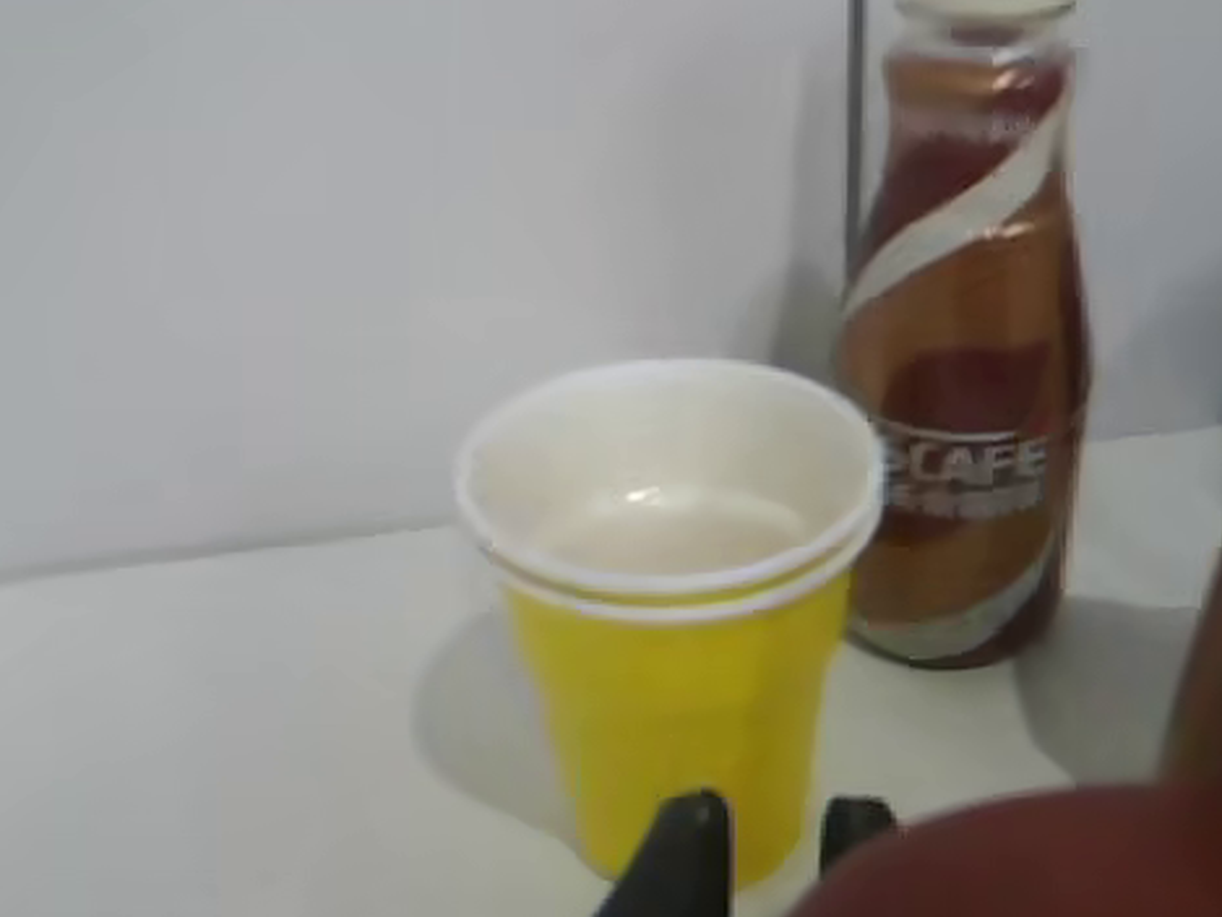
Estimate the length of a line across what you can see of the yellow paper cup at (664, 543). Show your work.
True span ≈ 9.0 cm
Endpoints: (643, 829), (678, 359)
Span in pixels = √((678 − 643)² + (829 − 359)²) = 471 px
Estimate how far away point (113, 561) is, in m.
0.343
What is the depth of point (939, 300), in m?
0.260
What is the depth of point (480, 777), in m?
0.275
